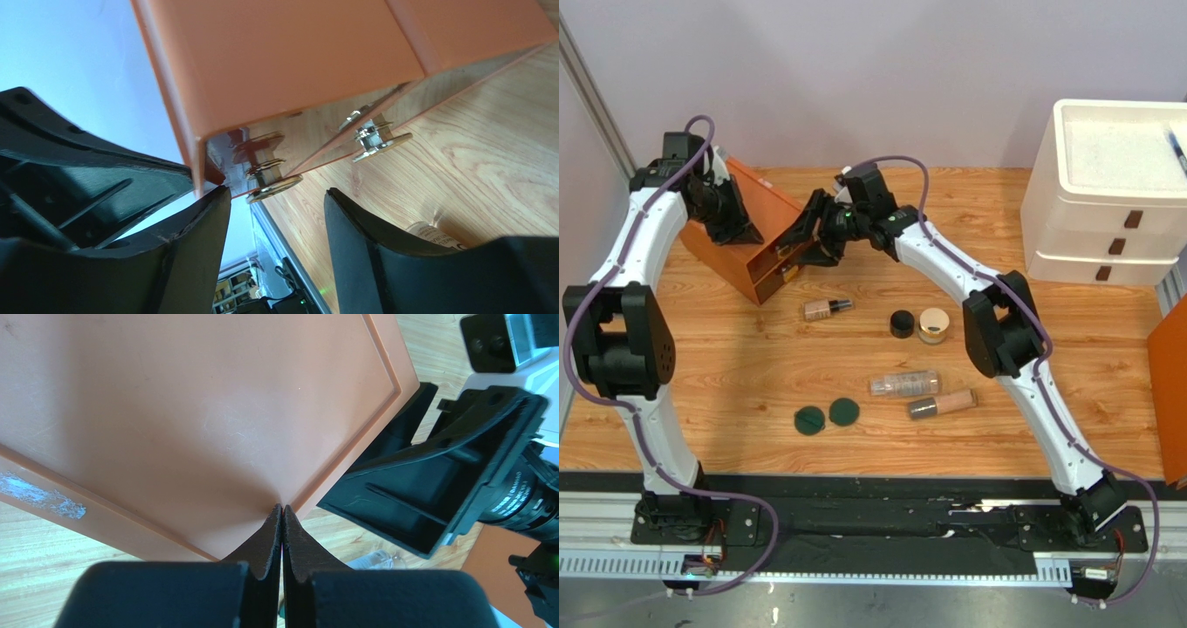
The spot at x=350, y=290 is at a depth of 8.6cm.
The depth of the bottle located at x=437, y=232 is 18.6cm.
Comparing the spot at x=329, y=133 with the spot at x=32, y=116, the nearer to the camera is the spot at x=329, y=133.
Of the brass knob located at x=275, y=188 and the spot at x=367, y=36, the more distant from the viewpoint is the brass knob located at x=275, y=188.
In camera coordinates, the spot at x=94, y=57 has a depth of 45.3cm.
